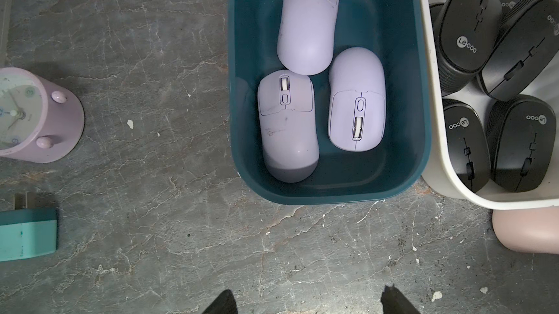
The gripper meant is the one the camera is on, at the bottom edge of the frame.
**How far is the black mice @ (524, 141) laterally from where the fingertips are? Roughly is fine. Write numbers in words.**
Right by eight inches

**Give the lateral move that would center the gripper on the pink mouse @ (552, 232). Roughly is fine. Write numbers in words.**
Right by nine inches

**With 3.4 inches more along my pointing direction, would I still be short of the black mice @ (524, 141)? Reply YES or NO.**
YES

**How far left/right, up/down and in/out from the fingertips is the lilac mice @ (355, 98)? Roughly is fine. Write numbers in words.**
Right by two inches, then up by two inches, then forward by six inches

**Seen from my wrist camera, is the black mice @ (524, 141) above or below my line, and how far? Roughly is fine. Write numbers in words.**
Up by one inch

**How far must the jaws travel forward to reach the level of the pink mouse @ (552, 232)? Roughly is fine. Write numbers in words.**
Four inches

